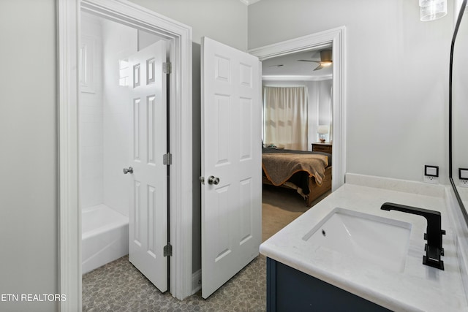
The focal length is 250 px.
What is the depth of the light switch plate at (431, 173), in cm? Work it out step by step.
Edge pixels: (431, 165), (431, 182)
Real size ~ 11.0 cm
Apparent size = 182 - 165 = 17 px
Depth = focal length * real size / apparent size = 250 * 11.0 / 17 = 161.8 cm
